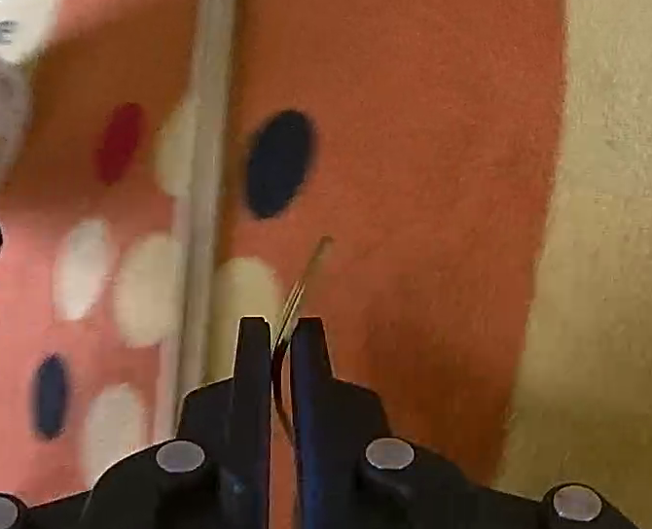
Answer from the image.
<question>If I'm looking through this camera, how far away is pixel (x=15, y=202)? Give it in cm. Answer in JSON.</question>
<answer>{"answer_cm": 25.6}</answer>
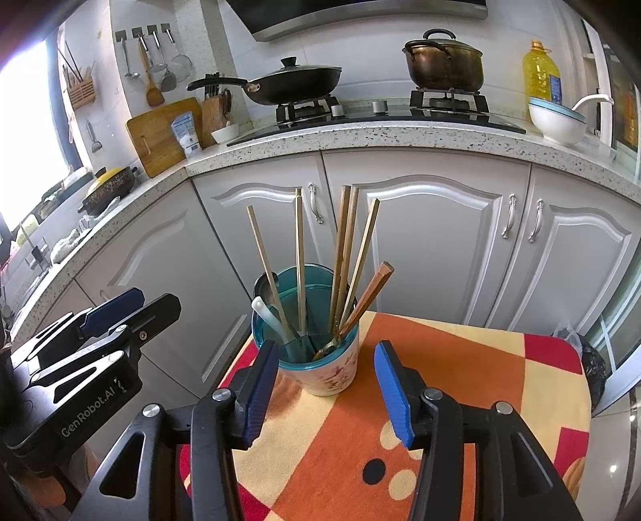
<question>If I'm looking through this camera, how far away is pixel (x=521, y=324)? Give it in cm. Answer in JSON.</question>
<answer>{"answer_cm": 56.3}</answer>
